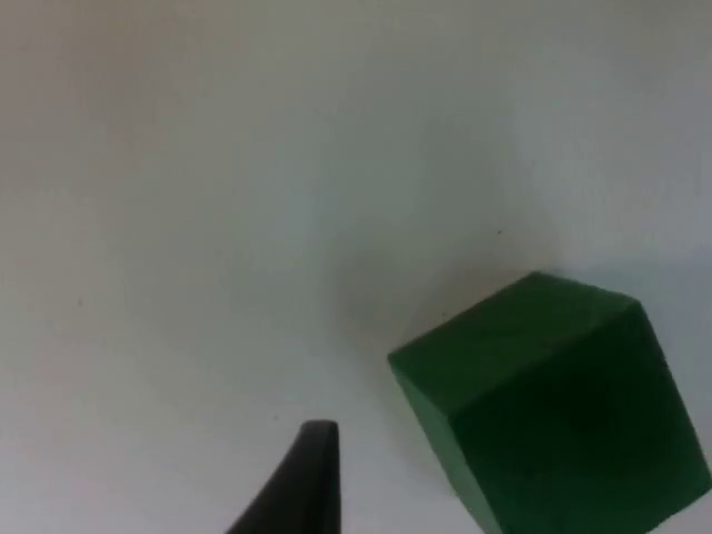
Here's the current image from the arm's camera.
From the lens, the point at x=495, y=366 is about 149 mm away.
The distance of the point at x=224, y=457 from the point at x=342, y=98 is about 98 mm.
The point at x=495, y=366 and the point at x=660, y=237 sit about 81 mm from each other.
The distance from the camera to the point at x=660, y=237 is 198 mm.
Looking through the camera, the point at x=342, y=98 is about 174 mm away.
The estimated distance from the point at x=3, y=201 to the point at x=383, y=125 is 93 mm.
